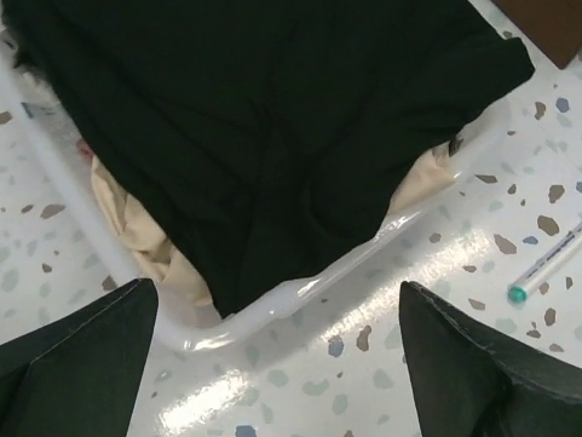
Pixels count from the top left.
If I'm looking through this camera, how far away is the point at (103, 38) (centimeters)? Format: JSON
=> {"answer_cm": 27.1}
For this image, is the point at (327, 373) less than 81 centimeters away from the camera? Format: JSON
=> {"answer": true}
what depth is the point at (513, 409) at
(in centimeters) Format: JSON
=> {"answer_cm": 7.1}
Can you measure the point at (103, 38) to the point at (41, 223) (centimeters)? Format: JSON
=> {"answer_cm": 19.8}
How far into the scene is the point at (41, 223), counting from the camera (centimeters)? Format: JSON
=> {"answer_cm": 40.1}
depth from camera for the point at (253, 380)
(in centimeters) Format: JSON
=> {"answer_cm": 34.7}
